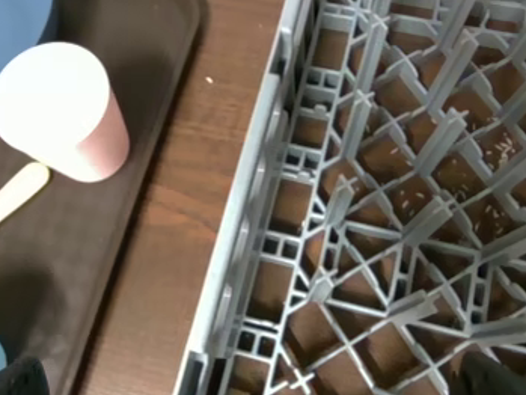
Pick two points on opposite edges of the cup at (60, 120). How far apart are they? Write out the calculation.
Real span ≈ 7.5 cm
Edge pixels: (39, 162), (93, 55)
Apparent span = √((93 − 39)² + (162 − 55)²) = 120 px
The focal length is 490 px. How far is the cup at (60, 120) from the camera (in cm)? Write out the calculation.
Depth = focal length × real span / apparent span = 490 × 7.5 / 120 = 30.6 cm
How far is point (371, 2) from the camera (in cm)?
38.1
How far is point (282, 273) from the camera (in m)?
0.34
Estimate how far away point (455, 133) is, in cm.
28.1
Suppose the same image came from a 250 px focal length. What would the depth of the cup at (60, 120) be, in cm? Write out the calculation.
Depth = focal length × real span / apparent span = 250 × 7.5 / 120 = 15.6 cm
